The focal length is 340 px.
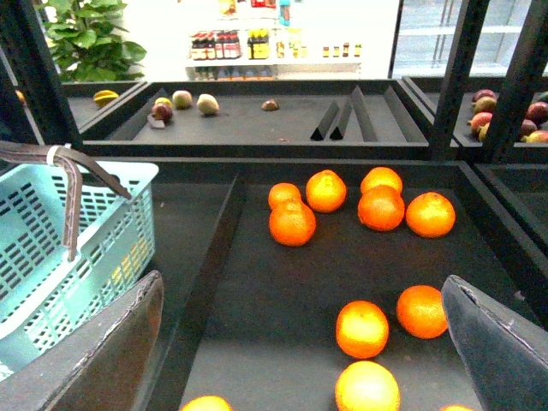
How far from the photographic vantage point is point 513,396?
75mm

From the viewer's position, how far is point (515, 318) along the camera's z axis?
0.255ft

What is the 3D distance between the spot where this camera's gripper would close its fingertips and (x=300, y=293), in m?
0.54

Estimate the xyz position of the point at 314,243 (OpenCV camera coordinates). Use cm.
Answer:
(8.6, 7.3, 73.0)

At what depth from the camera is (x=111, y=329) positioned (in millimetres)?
73

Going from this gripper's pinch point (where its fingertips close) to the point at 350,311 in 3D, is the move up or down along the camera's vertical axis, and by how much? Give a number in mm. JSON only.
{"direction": "down", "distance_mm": 131}

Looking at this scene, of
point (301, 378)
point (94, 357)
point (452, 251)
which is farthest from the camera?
point (452, 251)

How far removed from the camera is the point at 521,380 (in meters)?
0.07

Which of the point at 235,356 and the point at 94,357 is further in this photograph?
the point at 235,356

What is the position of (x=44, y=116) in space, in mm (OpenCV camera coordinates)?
(-589, -238, 866)

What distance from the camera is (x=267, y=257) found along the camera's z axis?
704mm

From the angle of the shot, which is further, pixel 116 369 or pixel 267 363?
pixel 267 363

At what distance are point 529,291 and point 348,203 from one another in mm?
402

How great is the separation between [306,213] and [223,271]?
204 millimetres

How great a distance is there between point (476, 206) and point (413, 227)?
161mm

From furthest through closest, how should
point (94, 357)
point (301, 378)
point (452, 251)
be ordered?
point (452, 251) > point (301, 378) > point (94, 357)

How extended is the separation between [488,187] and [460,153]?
0.481 ft

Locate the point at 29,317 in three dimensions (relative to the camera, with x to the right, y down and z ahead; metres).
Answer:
(-0.257, 0.113, 0.353)

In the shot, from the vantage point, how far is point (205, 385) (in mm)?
494

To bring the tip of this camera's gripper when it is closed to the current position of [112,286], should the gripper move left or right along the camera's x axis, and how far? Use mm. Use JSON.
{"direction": "left", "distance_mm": 269}

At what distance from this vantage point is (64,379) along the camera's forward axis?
0.200ft

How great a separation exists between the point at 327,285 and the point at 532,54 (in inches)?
25.41

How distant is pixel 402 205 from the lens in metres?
0.74

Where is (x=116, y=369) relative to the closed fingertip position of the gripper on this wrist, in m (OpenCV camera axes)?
(-0.043, 0.013, -0.025)

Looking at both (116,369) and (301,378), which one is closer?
(116,369)

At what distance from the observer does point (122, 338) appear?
7.7 centimetres

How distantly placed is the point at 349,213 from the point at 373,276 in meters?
0.20
